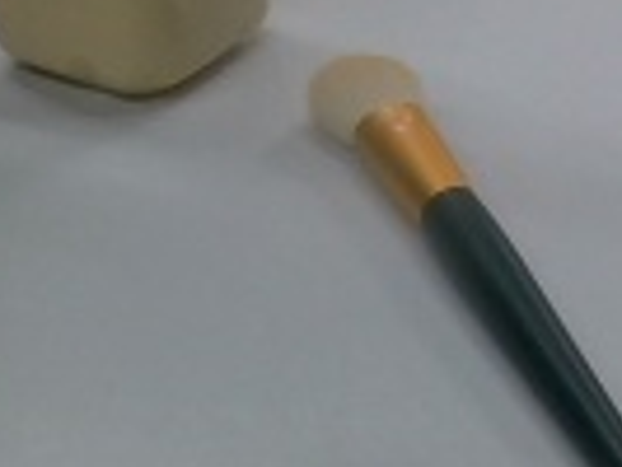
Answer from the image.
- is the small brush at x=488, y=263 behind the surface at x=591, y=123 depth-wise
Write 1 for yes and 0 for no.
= 0
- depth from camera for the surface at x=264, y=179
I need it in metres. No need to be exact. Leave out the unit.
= 0.30
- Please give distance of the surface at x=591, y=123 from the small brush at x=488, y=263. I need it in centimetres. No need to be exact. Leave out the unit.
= 10
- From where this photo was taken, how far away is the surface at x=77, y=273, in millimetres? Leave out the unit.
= 263
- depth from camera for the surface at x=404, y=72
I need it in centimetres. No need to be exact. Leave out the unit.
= 31
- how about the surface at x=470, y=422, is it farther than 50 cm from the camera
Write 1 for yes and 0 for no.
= 0
